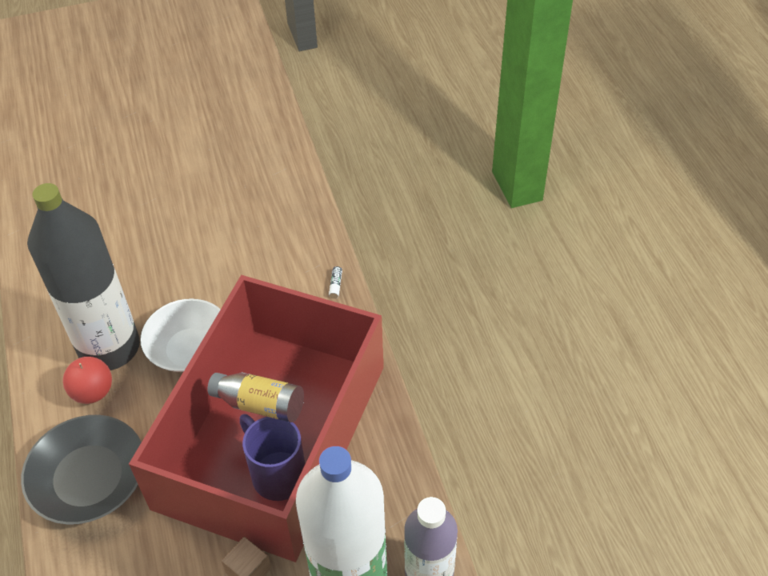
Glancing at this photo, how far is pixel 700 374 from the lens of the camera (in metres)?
2.27

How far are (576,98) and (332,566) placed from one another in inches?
81.80

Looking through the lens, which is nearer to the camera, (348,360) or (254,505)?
(254,505)

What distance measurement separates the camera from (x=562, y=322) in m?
2.36

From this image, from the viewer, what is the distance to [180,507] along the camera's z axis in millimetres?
1211

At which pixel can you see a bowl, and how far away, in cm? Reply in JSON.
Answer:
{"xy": [177, 332], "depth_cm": 142.2}

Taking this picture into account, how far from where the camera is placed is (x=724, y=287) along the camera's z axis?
241.5cm

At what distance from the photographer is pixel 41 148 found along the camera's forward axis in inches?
65.65

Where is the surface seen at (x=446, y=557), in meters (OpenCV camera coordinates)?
(0.070, 0.299, 1.114)

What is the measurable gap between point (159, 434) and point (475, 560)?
98.8cm

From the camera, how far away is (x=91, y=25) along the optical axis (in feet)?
6.13

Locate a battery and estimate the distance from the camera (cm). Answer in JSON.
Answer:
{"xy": [335, 282], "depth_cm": 145.9}

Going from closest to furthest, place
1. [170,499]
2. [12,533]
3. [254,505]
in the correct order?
[254,505]
[170,499]
[12,533]

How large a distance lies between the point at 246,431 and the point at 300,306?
0.637 ft

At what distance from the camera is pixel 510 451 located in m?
2.15

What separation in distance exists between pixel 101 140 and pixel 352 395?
71.4 centimetres

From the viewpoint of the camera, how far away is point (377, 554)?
105.4 centimetres

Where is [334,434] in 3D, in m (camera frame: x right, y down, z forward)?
(-0.060, 0.178, 1.222)

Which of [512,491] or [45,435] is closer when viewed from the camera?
[45,435]
